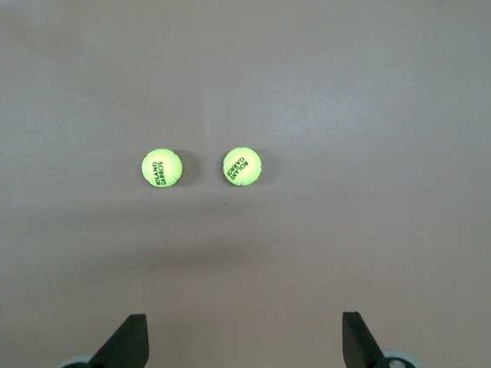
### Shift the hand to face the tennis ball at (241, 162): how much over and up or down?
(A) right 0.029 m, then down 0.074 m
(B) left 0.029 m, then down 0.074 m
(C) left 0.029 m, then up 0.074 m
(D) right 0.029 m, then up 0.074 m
C

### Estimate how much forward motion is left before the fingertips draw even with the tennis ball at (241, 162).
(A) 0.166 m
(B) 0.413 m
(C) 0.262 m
B

